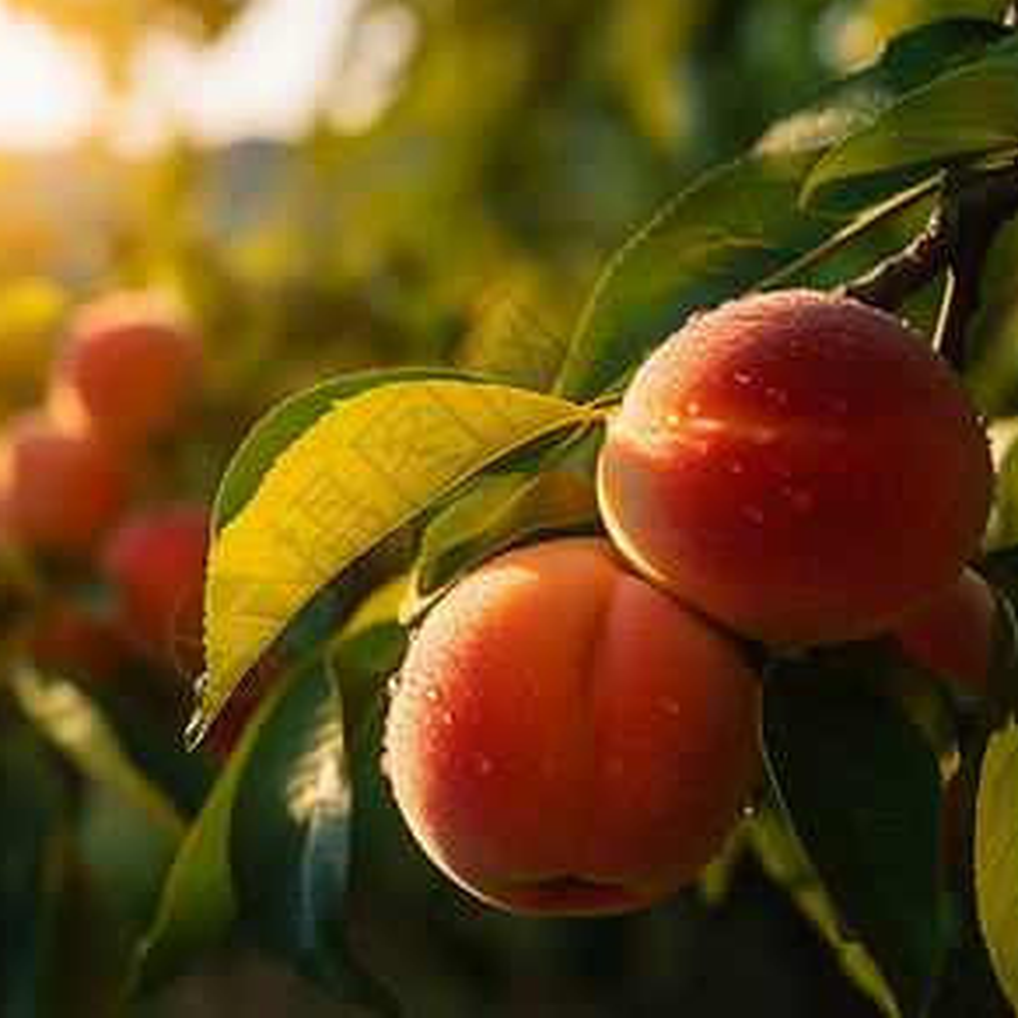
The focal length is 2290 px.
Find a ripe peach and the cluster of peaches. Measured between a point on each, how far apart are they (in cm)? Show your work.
Ripe peach: at (799, 470), depth ≈ 40.0 cm
Cluster of peaches: at (666, 606), depth ≈ 42.2 cm
Offset in the image plane ≈ 3.2 cm
Depth offset = 42.2 - 40.0 = 2.2 cm
Total distance = √(offset in the image plane² + depth offset²) = √(3.2² + 2.2²) = 3.9 cm
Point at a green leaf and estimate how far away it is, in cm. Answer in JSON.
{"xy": [351, 502], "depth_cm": 41.6}
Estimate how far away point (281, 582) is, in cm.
40.9
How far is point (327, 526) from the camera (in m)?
0.41
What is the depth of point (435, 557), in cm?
44.7
